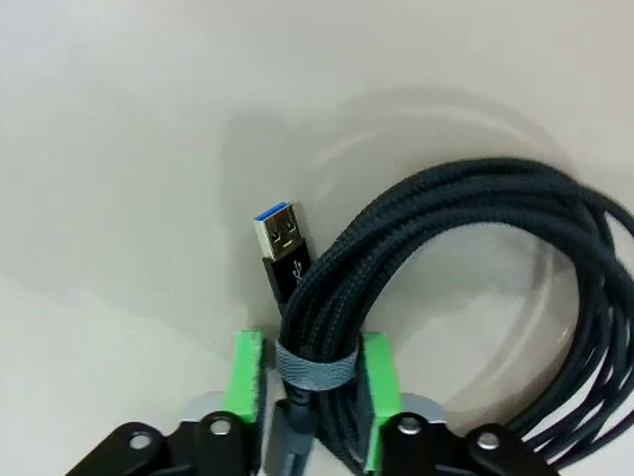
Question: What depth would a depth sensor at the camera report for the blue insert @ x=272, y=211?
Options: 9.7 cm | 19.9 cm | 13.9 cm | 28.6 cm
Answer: 13.9 cm

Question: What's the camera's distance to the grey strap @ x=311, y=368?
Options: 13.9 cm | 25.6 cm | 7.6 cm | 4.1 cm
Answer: 13.9 cm

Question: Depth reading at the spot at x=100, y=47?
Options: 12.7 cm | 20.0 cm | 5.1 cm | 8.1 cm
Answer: 12.7 cm

